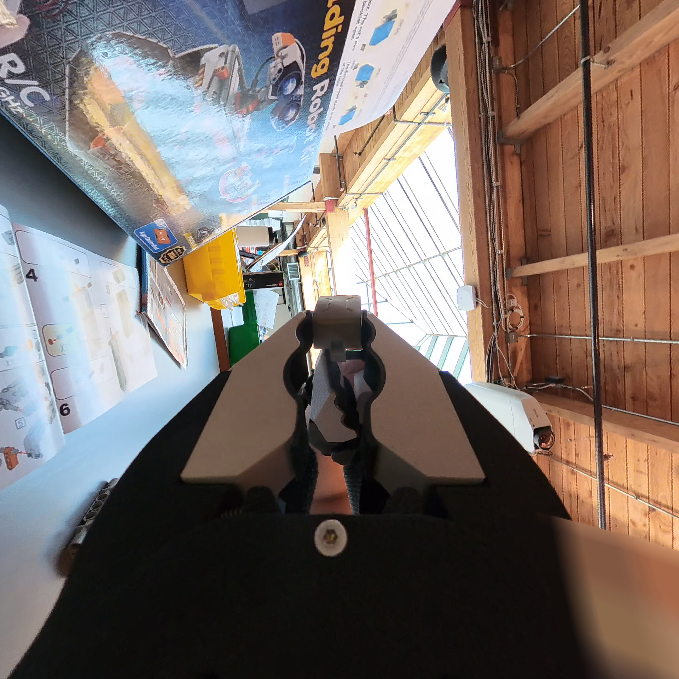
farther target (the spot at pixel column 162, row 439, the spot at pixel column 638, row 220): The spot at pixel column 638, row 220
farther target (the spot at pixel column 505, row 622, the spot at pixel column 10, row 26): The spot at pixel column 10, row 26
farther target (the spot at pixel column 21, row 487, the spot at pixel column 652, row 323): The spot at pixel column 652, row 323
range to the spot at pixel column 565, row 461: 273.7 centimetres
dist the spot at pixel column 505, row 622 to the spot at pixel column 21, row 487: 21.3 centimetres
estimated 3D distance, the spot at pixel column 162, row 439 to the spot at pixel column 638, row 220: 300.0 centimetres
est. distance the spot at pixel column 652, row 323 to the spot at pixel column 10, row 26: 299.5 centimetres
